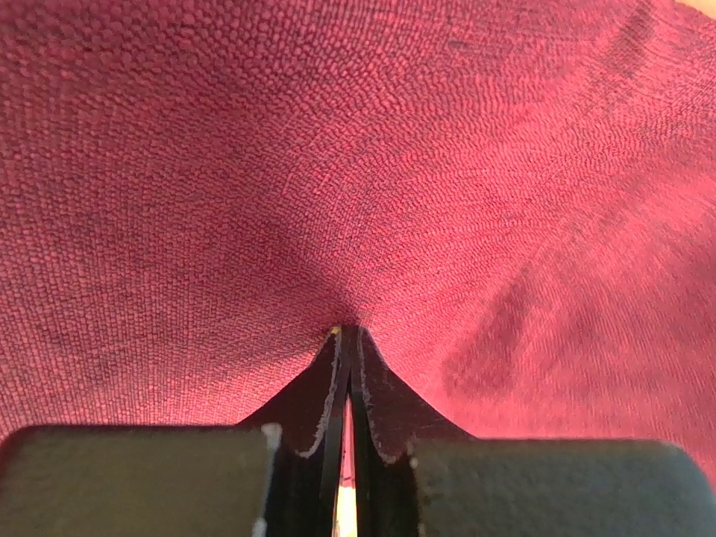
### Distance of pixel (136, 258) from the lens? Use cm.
~9.0 cm

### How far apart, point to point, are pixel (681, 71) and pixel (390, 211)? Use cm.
~9.3 cm

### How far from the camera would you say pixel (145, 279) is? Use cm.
~9.4 cm

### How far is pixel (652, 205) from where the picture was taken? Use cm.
~16.8 cm

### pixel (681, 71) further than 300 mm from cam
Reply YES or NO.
NO

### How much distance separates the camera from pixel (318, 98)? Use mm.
~87 mm

